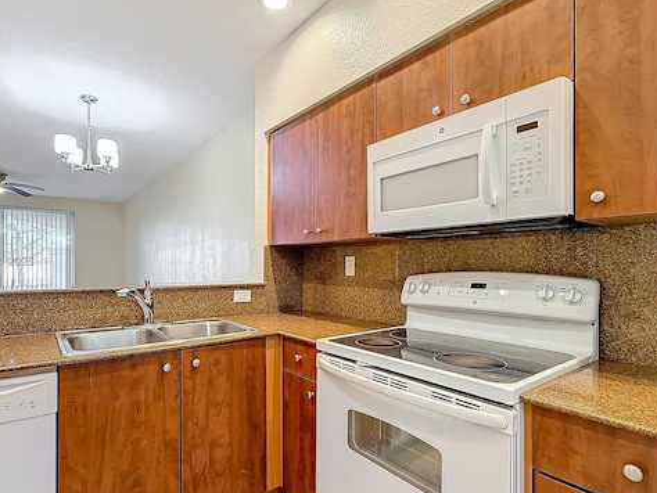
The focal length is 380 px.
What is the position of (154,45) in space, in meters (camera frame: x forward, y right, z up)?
(2.34, -1.10, 1.26)

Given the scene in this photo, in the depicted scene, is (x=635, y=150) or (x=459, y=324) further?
(x=459, y=324)

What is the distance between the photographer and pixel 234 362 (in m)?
1.73

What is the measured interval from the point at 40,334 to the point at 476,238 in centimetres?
210

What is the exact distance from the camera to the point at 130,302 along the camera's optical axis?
6.54 feet

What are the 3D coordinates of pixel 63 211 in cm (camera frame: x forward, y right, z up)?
(663, -495, 65)

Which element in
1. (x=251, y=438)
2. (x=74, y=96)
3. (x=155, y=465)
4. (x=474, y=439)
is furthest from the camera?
(x=74, y=96)

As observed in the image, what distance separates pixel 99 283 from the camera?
7.15 meters

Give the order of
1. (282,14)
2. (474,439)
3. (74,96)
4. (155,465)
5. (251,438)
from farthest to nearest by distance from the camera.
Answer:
(74,96) > (282,14) > (251,438) > (155,465) > (474,439)

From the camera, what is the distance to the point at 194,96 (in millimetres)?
3065

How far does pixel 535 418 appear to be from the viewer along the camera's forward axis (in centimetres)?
98

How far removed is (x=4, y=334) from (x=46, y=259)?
19.7ft

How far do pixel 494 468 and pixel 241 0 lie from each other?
2.33 m

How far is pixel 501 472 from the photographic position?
0.99 metres

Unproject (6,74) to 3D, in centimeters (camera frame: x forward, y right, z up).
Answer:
(255, -230, 123)

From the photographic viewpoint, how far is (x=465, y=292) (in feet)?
5.32

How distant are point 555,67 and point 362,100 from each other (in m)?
0.86

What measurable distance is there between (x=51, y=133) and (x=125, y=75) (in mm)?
1697

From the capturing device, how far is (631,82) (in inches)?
43.0

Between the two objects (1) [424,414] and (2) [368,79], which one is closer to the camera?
(1) [424,414]

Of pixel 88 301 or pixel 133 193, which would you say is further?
pixel 133 193

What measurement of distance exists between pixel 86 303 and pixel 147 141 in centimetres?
277

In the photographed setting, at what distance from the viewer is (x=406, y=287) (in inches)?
72.1
